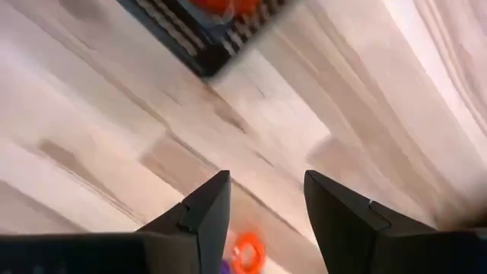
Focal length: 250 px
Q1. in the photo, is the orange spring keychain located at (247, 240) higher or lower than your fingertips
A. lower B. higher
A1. A

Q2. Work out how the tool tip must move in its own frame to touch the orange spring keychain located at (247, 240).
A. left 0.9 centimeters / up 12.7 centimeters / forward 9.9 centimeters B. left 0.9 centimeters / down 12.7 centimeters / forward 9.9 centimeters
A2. B

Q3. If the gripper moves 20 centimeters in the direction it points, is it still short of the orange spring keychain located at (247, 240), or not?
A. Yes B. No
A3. B

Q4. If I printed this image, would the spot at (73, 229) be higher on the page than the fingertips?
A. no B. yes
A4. A

